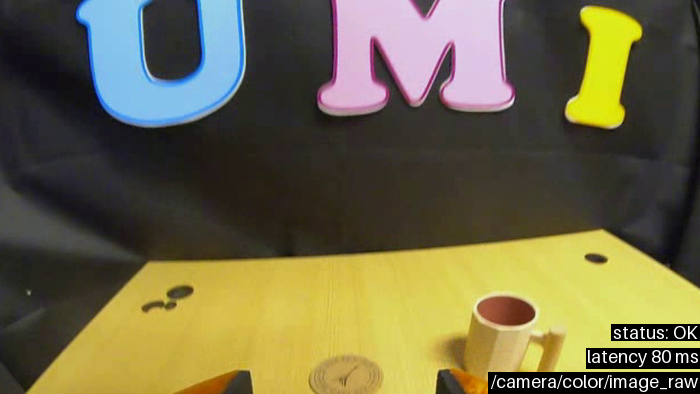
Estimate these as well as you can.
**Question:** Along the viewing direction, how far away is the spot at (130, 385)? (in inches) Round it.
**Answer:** roughly 14 in

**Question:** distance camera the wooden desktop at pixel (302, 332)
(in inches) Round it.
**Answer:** roughly 20 in

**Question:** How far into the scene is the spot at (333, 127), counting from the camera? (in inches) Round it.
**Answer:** roughly 24 in

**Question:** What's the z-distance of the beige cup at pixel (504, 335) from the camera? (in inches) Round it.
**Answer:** roughly 13 in

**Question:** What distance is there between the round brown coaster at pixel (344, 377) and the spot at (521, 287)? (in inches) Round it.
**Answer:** roughly 15 in

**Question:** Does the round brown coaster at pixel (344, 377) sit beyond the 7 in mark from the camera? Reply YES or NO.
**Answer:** YES

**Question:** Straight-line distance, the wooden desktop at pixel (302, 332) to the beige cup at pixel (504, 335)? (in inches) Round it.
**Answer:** roughly 12 in

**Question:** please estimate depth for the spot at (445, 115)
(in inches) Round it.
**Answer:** roughly 24 in

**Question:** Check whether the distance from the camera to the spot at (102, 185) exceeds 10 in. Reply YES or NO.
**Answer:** YES

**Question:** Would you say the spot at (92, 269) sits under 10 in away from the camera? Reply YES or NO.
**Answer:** NO

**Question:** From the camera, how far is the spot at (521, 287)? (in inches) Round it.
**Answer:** roughly 23 in

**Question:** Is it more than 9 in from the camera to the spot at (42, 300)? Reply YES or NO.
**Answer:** YES

